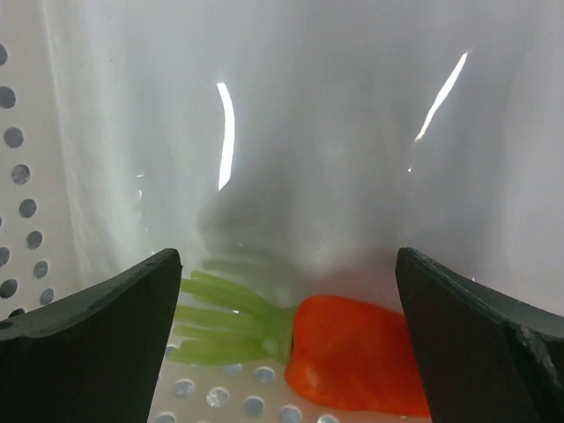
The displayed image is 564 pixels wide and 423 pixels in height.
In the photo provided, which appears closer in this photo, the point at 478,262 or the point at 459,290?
the point at 459,290

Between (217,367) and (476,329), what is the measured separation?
0.347 feet

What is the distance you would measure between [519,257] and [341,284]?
2.67 inches

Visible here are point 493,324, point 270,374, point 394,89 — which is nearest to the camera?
point 493,324

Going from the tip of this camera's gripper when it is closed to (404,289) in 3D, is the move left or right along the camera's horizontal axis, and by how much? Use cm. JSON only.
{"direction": "right", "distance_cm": 4.3}

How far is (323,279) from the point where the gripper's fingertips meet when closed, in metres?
0.019

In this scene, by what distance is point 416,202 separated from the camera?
0.142 metres

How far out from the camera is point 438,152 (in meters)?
0.133

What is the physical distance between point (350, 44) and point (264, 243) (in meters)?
0.083

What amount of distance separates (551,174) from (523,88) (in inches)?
1.24

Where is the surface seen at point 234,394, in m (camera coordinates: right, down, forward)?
(-0.019, 0.073, 0.152)

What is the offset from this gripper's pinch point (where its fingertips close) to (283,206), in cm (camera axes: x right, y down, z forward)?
(-0.2, -1.9, 0.6)

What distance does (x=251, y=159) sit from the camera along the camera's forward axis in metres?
0.152

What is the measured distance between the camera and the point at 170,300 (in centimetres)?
13.7

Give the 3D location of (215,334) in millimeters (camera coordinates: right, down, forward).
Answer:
(-27, 50, 156)

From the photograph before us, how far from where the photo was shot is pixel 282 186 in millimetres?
153

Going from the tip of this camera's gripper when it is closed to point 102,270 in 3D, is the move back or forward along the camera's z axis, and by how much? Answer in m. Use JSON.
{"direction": "forward", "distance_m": 0.044}

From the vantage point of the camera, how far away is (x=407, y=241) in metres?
0.148

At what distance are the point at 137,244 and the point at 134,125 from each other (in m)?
0.057

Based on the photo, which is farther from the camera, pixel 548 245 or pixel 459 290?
pixel 548 245

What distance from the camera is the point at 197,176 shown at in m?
0.161

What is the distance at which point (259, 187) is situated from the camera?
15.5 cm

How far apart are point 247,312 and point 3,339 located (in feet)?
0.331

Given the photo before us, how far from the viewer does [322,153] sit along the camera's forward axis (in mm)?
144

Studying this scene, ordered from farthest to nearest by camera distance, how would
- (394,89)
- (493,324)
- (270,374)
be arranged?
(270,374) → (394,89) → (493,324)

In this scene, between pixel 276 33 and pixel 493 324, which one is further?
pixel 276 33

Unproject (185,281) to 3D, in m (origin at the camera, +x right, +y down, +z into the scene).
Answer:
(-0.040, 0.029, 0.159)
